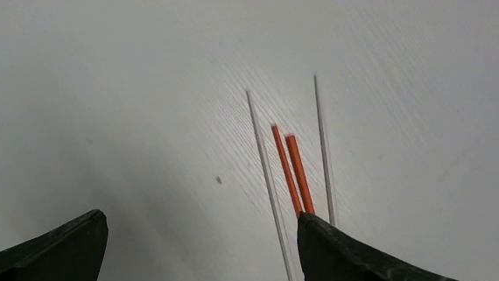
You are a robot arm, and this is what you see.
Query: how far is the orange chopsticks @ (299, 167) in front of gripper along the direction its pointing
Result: 12.6 centimeters
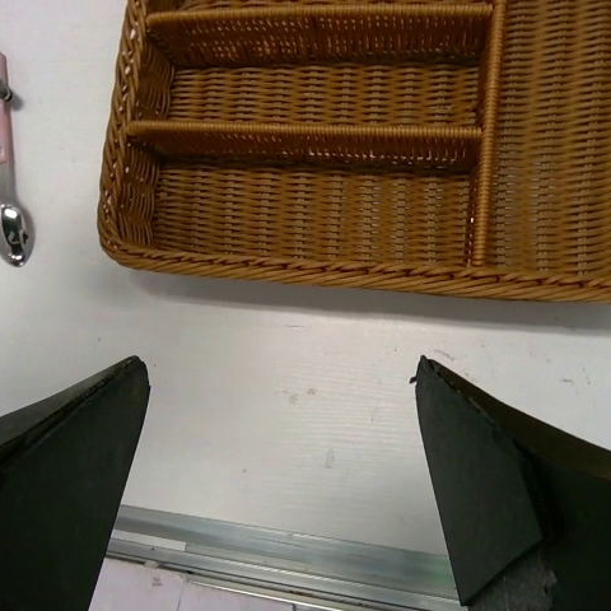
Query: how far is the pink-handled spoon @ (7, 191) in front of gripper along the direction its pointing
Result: 29.3 centimeters
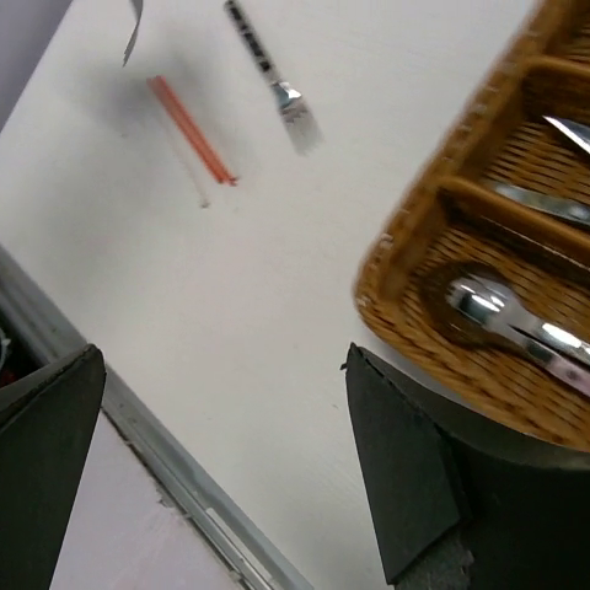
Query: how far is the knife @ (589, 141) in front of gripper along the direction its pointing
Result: 19.0 centimeters
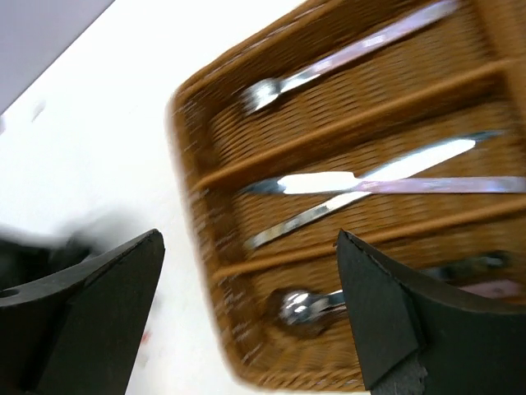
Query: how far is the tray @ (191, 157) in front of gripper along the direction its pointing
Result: 15.6 centimeters
